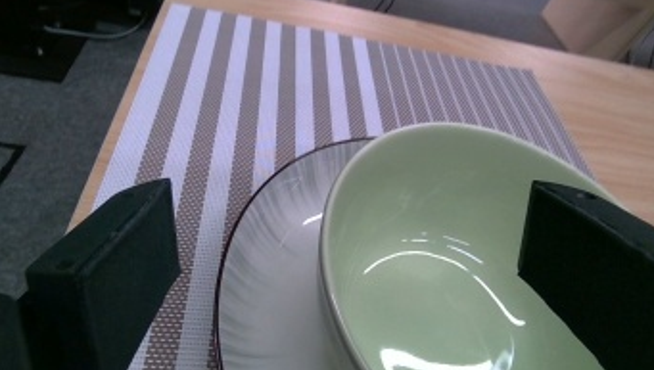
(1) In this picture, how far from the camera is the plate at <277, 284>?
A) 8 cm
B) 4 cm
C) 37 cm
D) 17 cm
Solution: D)
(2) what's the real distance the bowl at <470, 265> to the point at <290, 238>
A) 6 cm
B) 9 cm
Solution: B)
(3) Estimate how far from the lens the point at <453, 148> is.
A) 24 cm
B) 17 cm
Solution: B)
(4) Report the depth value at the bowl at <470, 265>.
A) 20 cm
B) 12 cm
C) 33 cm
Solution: A)
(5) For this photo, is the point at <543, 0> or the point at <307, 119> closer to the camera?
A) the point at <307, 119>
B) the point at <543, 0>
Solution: A)
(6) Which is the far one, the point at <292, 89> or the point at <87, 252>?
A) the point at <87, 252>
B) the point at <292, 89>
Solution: B)
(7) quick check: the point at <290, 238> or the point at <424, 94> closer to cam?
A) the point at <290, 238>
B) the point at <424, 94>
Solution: A)
